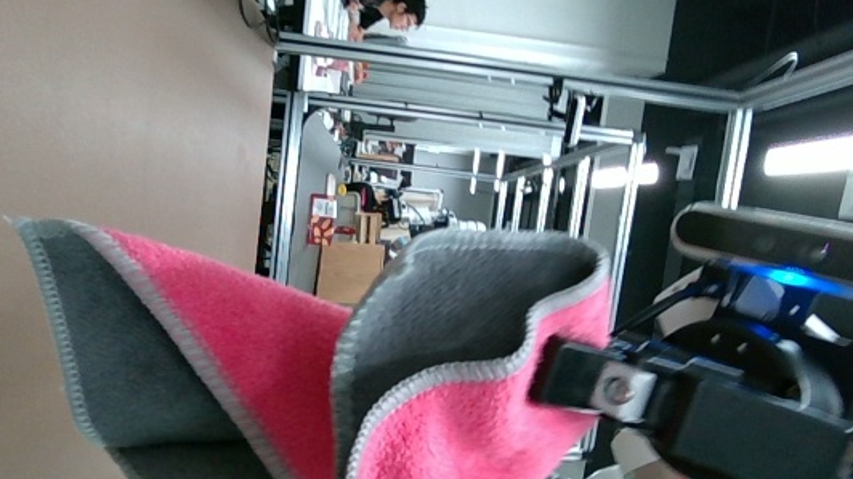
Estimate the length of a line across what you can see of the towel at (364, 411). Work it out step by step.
Real size ~ 16.4 cm
Edges: (71, 404), (594, 417)
Apparent size = sqrt((594 - 71)**2 + (417 - 404)**2) = 523 px
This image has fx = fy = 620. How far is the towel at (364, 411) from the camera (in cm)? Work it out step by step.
Depth = focal length * real size / apparent size = 620 * 16.4 / 523 = 19.4 cm
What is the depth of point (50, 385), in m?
0.603
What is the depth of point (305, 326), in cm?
19.9
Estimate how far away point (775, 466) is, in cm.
19.4
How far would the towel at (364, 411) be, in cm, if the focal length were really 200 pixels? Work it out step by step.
Depth = focal length * real size / apparent size = 200 * 16.4 / 523 = 6.3 cm
